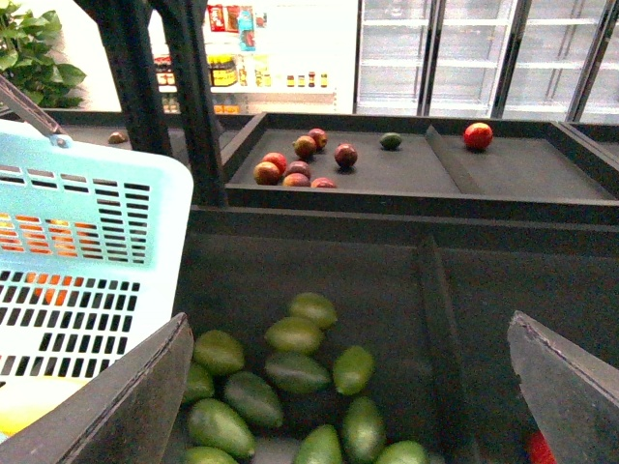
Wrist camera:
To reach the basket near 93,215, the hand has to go left.
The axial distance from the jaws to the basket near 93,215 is three hundred nine millimetres.
